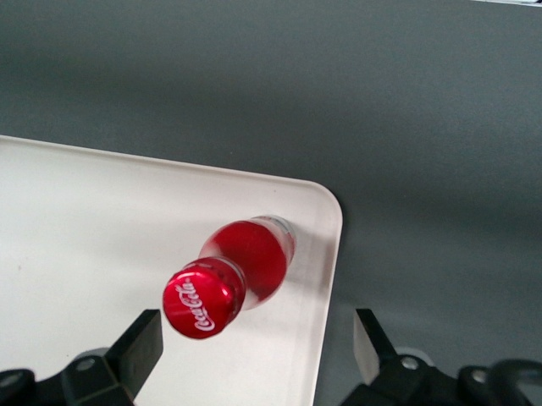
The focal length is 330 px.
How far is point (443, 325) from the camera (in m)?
0.29
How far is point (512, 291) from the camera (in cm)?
28.4
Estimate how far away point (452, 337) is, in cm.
28.9
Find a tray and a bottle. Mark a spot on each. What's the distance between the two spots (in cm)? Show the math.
Tray: at (98, 224), depth ~ 31.8 cm
Bottle: at (238, 271), depth ~ 13.4 cm
Offset in the image plane ~ 15.8 cm
Depth offset = 31.8 - 13.4 = 18.4 cm
Distance = sqrt(offset in the image plane**2 + depth offset**2) = sqrt(15.8**2 + 18.4**2) = 24.3 cm
